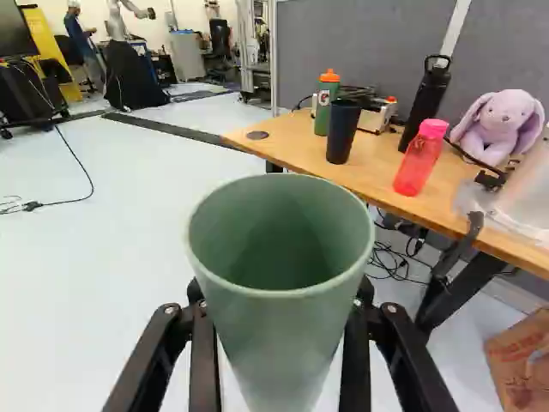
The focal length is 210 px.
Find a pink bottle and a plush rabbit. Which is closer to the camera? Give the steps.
Pink bottle: at (420, 158), depth ≈ 44.3 cm
Plush rabbit: at (497, 129), depth ≈ 55.8 cm
Compare the depths: 44.3 < 55.8
Answer: pink bottle
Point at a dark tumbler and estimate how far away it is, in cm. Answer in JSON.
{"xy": [342, 134], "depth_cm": 55.8}
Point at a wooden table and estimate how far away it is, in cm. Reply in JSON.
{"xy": [297, 142], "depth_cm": 76.2}
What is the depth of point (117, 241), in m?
1.26
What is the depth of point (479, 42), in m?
0.64
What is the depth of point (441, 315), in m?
0.75
